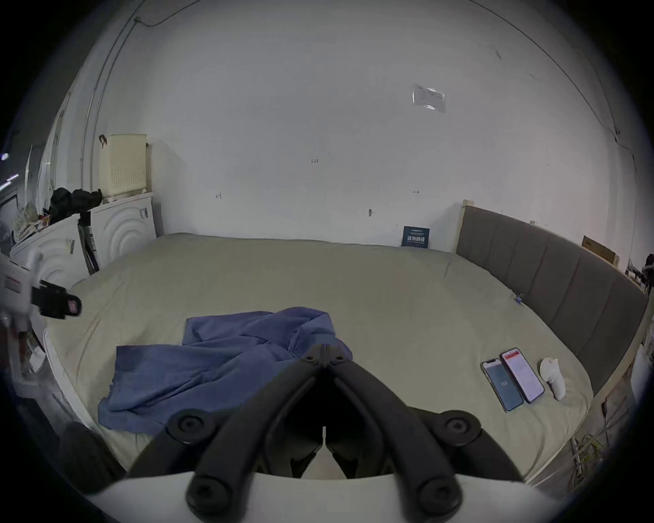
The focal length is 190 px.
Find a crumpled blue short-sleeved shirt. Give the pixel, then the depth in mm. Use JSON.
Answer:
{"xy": [219, 358], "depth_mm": 281}

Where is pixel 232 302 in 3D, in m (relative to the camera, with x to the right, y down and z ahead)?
(-0.269, 0.115, 0.502)

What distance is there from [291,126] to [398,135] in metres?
0.618

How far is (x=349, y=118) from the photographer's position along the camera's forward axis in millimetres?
892

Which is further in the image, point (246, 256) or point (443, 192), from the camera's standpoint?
point (443, 192)

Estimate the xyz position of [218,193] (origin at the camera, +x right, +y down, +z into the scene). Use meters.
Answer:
(-0.713, -0.449, 1.089)

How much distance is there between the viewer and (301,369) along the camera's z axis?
3.19 inches

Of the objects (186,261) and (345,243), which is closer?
(186,261)

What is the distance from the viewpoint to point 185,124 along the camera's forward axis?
35.03 inches

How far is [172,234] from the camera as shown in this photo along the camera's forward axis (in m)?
1.103

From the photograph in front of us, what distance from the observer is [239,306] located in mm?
486

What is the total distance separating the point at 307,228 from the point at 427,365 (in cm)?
97.2

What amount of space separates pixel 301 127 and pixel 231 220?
0.727 metres

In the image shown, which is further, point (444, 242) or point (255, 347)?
point (444, 242)

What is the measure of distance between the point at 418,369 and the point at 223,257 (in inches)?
33.34

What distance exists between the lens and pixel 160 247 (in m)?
0.861

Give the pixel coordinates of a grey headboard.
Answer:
(548, 275)

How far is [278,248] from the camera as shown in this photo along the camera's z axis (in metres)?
0.975

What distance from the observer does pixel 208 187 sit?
3.531 feet
